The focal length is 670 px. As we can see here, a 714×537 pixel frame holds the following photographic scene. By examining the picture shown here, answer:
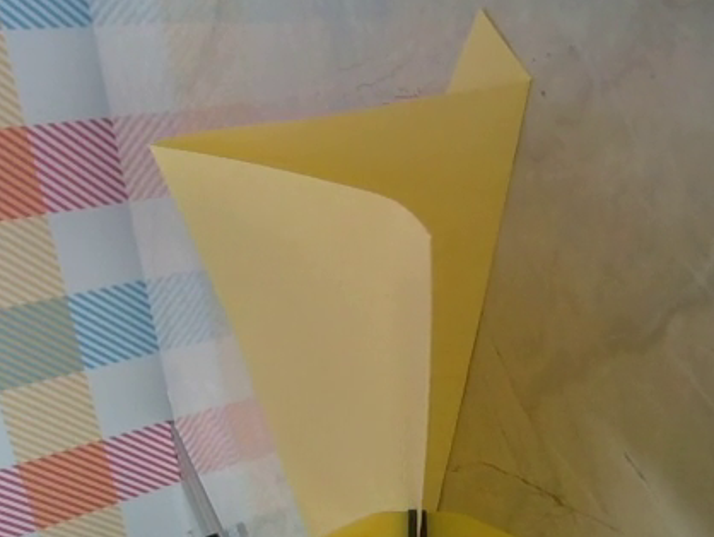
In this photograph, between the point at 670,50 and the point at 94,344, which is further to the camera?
the point at 94,344

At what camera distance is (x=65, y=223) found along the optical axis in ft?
2.35

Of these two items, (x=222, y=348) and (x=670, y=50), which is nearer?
(x=670, y=50)

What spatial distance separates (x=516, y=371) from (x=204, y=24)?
0.21 meters

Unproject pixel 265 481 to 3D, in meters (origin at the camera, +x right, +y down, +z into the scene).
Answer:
(-0.048, 0.112, 0.354)

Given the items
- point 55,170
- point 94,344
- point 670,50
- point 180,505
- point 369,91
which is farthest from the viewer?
point 180,505

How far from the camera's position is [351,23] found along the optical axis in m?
0.15

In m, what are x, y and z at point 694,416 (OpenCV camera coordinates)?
(0.044, 0.019, 0.084)

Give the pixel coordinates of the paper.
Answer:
(366, 312)

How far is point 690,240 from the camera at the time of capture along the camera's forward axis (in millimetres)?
80

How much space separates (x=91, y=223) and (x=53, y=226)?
0.117 feet

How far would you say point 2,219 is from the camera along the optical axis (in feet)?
2.27

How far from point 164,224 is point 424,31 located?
0.39 metres

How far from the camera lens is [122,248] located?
745mm

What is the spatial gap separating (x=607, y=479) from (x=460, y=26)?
0.08 meters

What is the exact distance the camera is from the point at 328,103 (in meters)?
0.17

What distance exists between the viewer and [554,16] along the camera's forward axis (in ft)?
0.31

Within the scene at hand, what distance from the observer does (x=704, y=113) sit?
0.245 ft
